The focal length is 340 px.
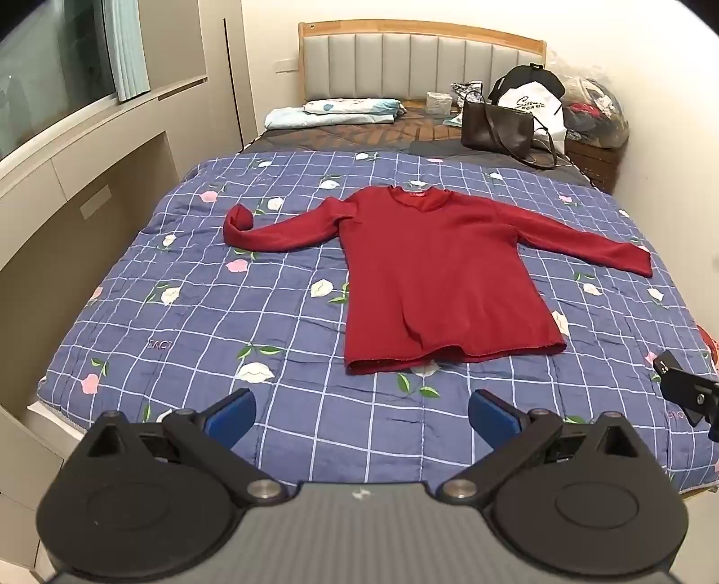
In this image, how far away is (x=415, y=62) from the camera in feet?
4.853

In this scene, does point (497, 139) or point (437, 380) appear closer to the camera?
point (437, 380)

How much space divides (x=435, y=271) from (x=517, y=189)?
1.643 ft

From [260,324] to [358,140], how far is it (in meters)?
0.994

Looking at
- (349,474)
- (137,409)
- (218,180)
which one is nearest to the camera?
(349,474)

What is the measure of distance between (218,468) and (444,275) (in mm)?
547

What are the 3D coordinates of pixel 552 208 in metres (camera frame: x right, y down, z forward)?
(0.528, -0.287, 0.789)

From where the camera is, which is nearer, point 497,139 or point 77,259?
point 497,139

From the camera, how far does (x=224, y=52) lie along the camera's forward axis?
1.449 metres

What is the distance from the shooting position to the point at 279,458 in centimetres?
38.6

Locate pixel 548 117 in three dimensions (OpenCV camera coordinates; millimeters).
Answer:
(819, -854, 1119)

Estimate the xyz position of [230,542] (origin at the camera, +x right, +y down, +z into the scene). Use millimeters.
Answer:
(-23, 41, 46)

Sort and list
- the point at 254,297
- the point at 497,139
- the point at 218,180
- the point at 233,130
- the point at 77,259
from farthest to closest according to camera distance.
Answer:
the point at 233,130 → the point at 77,259 → the point at 497,139 → the point at 218,180 → the point at 254,297

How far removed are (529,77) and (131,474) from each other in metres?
1.950

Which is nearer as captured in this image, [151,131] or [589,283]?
[589,283]

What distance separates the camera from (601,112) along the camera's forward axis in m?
1.288

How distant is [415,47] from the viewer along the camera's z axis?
1.416 meters

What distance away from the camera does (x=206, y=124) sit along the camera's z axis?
1514 millimetres

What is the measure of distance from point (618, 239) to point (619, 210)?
226mm

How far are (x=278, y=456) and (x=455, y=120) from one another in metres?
1.584

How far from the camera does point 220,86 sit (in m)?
1.535

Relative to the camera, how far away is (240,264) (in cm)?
64.4

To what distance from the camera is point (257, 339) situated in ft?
1.675
